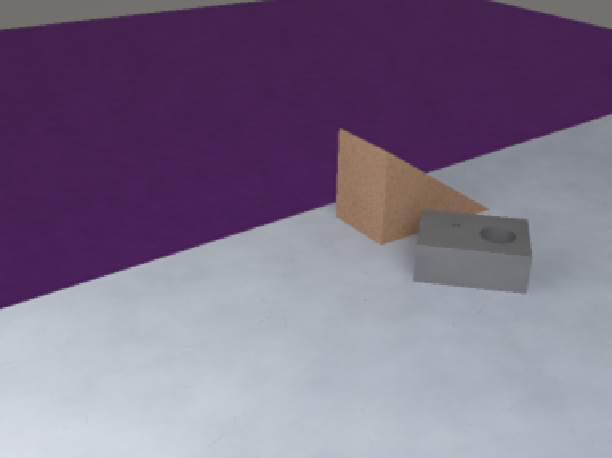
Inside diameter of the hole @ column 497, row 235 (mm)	33 millimetres
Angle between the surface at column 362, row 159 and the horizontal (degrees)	90°
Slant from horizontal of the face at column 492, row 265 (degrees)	90°
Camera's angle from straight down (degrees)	63°
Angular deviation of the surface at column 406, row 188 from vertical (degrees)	0°
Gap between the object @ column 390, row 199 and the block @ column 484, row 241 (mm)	16 millimetres
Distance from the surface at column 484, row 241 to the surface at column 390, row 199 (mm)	102 millimetres
